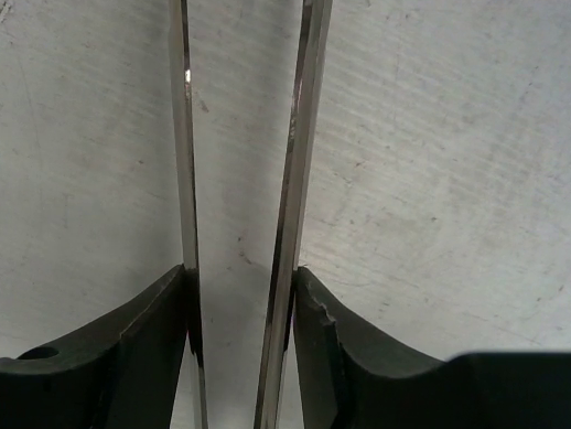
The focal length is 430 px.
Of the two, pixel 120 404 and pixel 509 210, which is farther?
pixel 509 210

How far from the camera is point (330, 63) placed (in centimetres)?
14.9

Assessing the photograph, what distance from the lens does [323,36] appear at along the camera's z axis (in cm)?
14.7

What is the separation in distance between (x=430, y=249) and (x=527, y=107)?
0.063m

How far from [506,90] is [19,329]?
20.2cm

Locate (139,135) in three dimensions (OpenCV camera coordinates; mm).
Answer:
(-50, -27, 145)

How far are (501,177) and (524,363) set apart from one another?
0.503 ft

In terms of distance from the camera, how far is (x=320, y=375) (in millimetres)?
87

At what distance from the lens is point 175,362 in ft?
0.401

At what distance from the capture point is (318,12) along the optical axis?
0.144m

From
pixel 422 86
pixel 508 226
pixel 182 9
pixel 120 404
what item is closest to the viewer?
pixel 120 404

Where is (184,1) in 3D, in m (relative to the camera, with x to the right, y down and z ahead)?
(-0.032, -0.067, 0.136)

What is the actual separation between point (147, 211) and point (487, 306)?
0.146 m

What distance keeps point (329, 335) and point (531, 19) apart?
0.457 ft

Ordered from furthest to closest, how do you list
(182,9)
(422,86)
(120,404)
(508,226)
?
1. (508,226)
2. (422,86)
3. (182,9)
4. (120,404)

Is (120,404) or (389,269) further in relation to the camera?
(389,269)

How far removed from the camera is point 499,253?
181 mm

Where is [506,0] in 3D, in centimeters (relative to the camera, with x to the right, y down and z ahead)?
(7.5, -7.3, 15.4)

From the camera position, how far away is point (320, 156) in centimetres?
15.7

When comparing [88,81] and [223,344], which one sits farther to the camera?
[223,344]

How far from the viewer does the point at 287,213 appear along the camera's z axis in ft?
0.527

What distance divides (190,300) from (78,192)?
0.054 m

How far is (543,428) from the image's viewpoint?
1.25 inches
